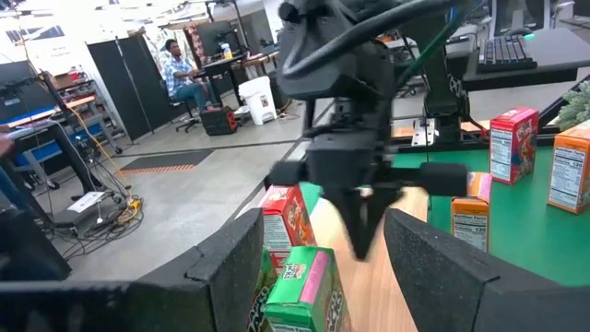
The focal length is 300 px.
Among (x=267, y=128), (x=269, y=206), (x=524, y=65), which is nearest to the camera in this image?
(x=269, y=206)

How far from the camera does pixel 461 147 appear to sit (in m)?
0.696

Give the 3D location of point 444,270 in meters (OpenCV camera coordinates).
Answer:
(0.035, 0.024, 0.070)

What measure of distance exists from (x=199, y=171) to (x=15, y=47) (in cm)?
330.1

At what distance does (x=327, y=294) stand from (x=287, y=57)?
19.7 cm

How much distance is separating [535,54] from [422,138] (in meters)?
0.635

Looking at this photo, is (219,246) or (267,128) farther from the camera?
(267,128)

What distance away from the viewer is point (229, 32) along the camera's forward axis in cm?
443.7

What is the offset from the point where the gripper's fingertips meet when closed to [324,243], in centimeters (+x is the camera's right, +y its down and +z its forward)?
(3.1, 9.9, 36.1)

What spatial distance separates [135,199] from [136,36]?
3.547 meters

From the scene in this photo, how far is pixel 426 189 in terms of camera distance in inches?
9.70

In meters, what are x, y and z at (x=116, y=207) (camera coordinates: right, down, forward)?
(-1.852, 0.389, 3.033)

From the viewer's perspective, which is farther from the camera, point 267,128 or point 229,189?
point 267,128

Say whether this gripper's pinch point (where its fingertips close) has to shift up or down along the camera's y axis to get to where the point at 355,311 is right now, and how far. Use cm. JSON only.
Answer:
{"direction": "down", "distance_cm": 14.8}

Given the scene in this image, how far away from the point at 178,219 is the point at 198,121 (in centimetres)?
329.1

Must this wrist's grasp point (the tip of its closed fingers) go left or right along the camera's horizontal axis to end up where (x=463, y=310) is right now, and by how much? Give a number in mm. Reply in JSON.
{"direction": "right", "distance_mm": 26}

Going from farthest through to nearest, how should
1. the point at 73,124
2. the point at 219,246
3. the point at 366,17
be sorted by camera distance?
the point at 73,124
the point at 366,17
the point at 219,246

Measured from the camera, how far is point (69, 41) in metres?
4.624

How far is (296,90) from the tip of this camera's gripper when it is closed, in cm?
13.4

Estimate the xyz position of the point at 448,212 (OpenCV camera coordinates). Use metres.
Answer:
(0.266, 0.077, 0.524)

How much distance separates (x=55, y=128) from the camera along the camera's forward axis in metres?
2.729

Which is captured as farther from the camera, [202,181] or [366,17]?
[202,181]

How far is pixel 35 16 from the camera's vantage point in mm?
4312

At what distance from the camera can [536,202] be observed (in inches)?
19.34

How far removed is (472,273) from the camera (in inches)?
2.43

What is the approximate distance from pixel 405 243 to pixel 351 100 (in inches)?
7.68

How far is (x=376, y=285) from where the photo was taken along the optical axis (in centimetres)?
37.4
